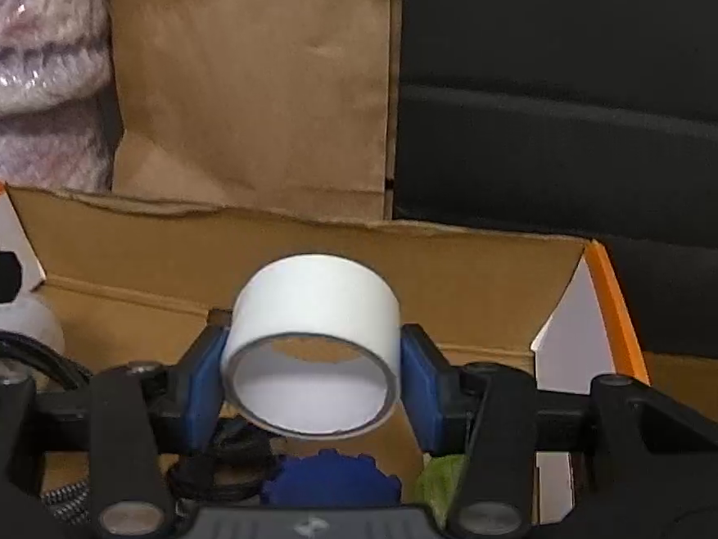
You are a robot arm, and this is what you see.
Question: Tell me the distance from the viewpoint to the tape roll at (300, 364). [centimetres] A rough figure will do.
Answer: 15 centimetres.

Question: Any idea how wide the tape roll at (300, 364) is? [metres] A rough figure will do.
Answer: 0.04 metres.

